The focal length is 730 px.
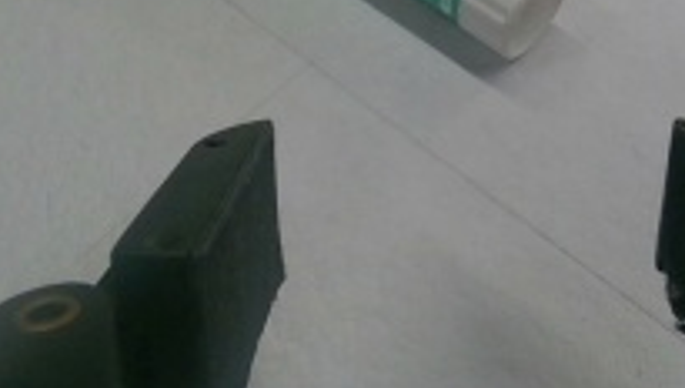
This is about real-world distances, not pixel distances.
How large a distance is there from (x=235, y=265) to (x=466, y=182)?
9.0cm

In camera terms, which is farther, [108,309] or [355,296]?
[355,296]

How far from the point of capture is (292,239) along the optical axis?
0.525 feet

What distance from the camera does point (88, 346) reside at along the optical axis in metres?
0.07

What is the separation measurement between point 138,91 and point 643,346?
0.13 m

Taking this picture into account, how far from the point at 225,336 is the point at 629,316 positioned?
3.79 inches

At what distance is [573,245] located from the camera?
152 mm

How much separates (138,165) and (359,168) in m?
0.05

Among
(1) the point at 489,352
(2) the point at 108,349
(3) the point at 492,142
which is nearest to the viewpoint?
(2) the point at 108,349

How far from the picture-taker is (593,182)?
158 millimetres

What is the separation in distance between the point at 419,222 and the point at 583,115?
0.156 feet

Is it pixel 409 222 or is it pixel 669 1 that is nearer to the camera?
pixel 409 222

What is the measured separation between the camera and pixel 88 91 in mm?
184

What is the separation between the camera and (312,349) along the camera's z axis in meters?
0.15

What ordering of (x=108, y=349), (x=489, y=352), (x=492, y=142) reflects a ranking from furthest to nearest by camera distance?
(x=492, y=142), (x=489, y=352), (x=108, y=349)

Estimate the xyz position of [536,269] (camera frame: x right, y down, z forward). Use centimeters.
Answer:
(4.1, 1.6, 15.1)

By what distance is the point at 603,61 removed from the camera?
173 mm

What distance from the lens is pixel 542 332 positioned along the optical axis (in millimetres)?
145

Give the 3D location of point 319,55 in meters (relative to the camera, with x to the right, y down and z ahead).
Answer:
(-0.005, -0.035, 0.182)

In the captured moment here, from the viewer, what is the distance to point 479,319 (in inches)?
5.80

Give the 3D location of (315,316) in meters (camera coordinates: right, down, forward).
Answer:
(-0.005, 0.025, 0.151)

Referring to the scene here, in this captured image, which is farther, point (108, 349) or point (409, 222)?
point (409, 222)

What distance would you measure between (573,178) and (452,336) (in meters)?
0.04
